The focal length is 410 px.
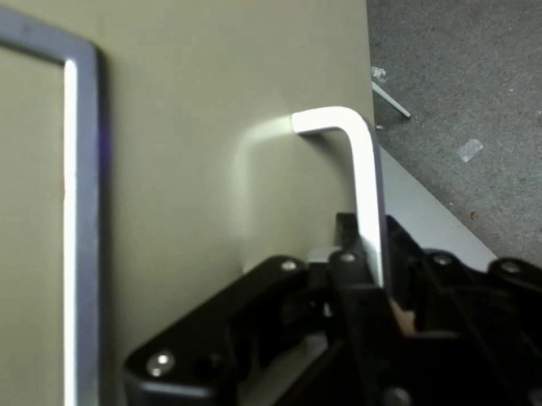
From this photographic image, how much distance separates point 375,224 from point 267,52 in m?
0.082

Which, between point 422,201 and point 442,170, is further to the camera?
point 442,170

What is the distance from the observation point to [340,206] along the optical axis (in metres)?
0.188

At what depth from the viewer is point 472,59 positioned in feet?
3.845

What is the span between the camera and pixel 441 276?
11.6 cm

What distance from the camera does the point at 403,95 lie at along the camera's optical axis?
128.8cm

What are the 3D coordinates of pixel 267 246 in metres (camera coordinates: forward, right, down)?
(0.152, -0.001, 0.016)

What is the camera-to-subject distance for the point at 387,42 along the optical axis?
52.39 inches

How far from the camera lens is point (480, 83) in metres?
1.158

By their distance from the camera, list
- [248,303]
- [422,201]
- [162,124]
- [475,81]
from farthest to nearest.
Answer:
[475,81]
[422,201]
[162,124]
[248,303]

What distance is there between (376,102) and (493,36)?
1.210 feet

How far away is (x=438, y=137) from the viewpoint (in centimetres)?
122.0

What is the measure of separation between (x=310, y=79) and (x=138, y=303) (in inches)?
4.85

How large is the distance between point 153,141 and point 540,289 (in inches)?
4.54

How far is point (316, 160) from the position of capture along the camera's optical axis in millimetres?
181

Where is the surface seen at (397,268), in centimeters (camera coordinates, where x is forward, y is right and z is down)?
(14.2, 4.4, 2.3)

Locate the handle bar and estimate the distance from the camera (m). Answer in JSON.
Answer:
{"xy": [367, 170], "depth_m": 0.152}

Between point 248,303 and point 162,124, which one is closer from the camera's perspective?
point 248,303
